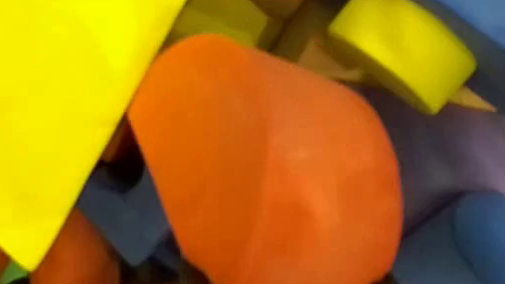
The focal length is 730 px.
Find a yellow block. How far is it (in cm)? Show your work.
Location: (409, 51)
Endpoints: (348, 2), (457, 90)
Size in pixels = √((457 - 348)² + (90 - 2)²) = 140 px
Actual size ≈ 3.4 cm
Depth = focal length × actual size / size in pixels = 730 × 3.4 / 140 = 17.7 cm
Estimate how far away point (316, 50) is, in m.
0.198
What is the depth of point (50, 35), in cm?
17.4
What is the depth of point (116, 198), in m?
0.222
